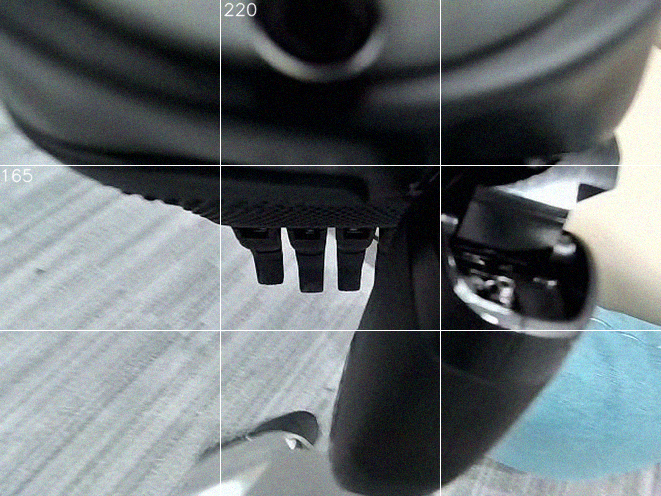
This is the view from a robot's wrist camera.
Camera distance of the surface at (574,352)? 14.8 inches
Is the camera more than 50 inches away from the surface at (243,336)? nope
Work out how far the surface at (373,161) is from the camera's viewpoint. 2.3 inches
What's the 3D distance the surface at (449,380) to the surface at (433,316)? 0.6 inches
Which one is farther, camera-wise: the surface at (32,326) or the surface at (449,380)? the surface at (32,326)
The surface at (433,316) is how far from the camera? 2.6 inches
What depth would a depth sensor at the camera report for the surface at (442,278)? 2.5 inches
